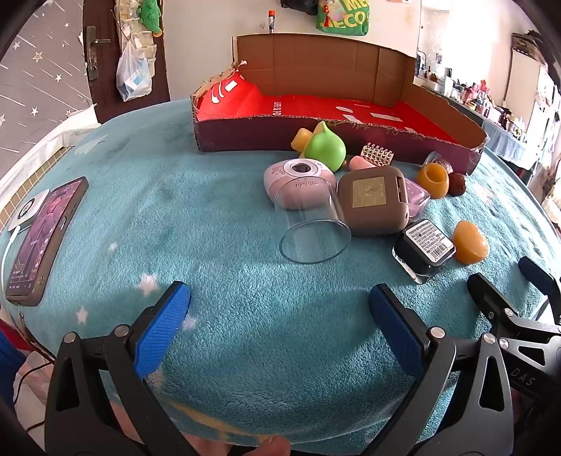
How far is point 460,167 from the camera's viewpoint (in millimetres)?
205

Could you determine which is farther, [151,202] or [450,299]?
[151,202]

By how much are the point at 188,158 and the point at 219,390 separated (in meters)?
0.206

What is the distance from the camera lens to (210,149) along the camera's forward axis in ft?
0.694

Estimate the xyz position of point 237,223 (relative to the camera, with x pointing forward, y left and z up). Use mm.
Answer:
(142, 28, 0)

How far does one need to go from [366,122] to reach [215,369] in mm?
352

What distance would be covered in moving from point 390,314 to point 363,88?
0.447 meters

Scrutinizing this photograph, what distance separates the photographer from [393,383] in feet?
0.233

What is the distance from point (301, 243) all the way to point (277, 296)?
3.7cm

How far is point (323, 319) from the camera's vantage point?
9.8cm

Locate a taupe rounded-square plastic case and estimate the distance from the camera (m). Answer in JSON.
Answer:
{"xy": [375, 200], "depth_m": 0.126}

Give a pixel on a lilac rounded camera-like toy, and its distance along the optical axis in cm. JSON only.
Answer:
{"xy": [298, 182], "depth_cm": 14.1}

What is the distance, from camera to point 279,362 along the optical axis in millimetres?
83

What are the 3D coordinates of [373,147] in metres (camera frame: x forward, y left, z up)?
(0.184, -0.091, 0.073)

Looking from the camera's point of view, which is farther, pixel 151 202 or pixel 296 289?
pixel 151 202

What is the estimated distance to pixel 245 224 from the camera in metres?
0.142

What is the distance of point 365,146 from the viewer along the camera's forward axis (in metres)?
0.186

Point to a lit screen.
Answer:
[46, 241]

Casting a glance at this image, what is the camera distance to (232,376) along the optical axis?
77 mm

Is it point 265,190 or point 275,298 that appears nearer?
point 275,298
